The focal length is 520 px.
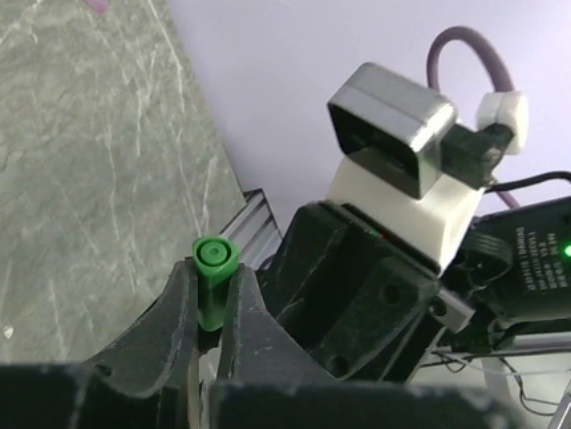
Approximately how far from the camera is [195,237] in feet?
2.051

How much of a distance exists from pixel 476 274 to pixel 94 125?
15.42 inches

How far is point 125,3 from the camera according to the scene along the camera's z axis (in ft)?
1.941

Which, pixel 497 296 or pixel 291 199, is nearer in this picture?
pixel 497 296

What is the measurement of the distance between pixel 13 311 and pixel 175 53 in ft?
1.351

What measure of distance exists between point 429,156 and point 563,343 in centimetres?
65.6

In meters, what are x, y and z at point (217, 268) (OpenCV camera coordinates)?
(-0.017, 0.014, 0.128)

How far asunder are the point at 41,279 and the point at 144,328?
0.363 m

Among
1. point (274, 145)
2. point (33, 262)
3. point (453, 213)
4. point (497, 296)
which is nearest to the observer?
point (453, 213)

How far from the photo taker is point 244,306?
107 millimetres

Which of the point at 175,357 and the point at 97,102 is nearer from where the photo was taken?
the point at 175,357

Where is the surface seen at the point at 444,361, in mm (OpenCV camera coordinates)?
(232, 217, 783)

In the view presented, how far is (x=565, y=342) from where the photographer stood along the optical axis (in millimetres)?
722

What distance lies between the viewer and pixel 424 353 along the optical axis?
8.42 inches

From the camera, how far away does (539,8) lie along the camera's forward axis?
1.993 feet

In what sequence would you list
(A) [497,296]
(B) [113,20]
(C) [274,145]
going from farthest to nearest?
(C) [274,145] > (B) [113,20] > (A) [497,296]

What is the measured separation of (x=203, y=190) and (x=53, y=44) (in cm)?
25.6

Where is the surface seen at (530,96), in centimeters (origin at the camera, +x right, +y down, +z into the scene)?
(29.6, -14.3, 65.3)

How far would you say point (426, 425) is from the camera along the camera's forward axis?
1.28 inches

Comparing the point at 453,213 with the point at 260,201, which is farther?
the point at 260,201

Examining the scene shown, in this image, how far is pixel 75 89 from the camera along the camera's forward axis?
487 mm

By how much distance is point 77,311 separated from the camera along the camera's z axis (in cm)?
43.6

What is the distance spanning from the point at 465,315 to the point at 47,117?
39.6 centimetres
